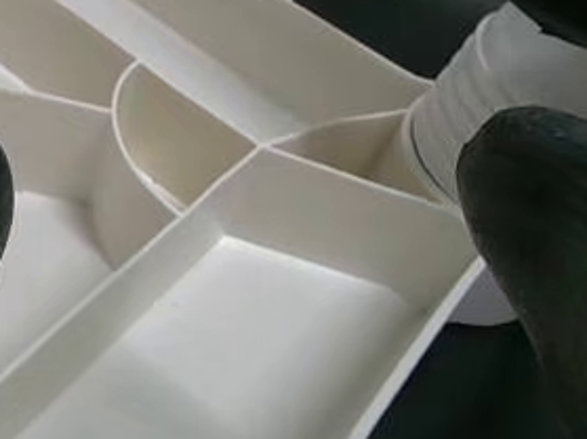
Who is nearer to the camera, the point at (51, 74) or the point at (503, 78)? Reply in plain English.

The point at (503, 78) is nearer the lens.

What is the depth value of the point at (188, 295)? Roughly is fine. Reply in plain English.

Somewhere near 186 millimetres.

Is it the case that the point at (144, 353) is closer to the camera than the point at (396, 263)?

Yes.

Depth to the point at (238, 177), please. Roughly is fine. Reply in plain English.

Depth: 198 millimetres.

In three-dimensional space, how far apart are the point at (51, 74) and the point at (503, 78)? Roughly is fine. Reply in plain English.

approx 115 millimetres

